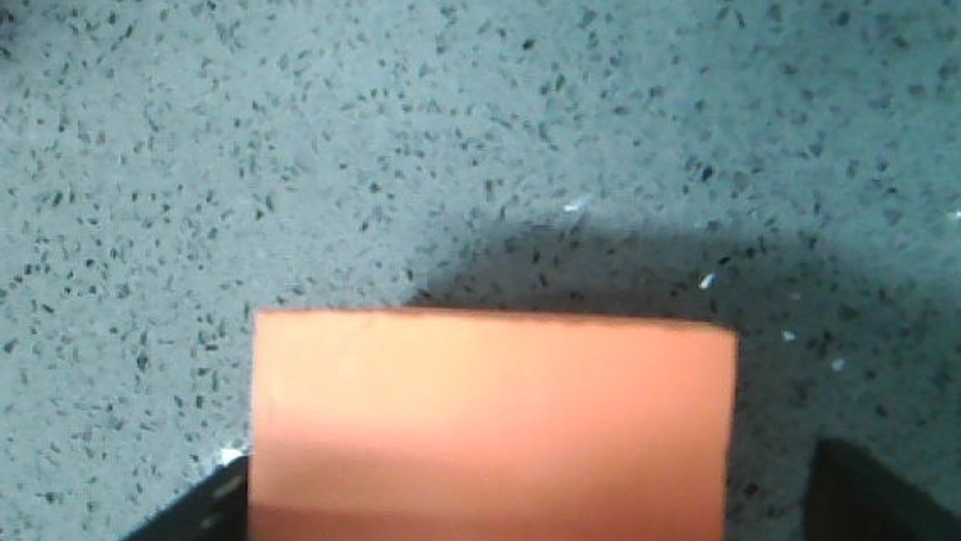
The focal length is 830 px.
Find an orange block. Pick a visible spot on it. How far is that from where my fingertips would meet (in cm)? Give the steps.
Where the fingertips would meet: pixel (558, 511), depth ≈ 11.7 cm
Orange block: pixel (487, 489), depth ≈ 9.3 cm
Forward = object depth - fingertip depth = 9.3 - 11.7 = -2.4 cm
Right of the fingertips ≈ -0.8 cm
Down from the fingertips ≈ -0.9 cm
Distance = sqrt(forward^2 + right^2 + down^2) = sqrt((-2.4)^2 + (-0.8)^2 + (-0.9)^2) = 2.7 cm
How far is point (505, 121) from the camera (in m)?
0.160
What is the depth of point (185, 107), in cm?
16.7
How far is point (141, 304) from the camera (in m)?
0.167
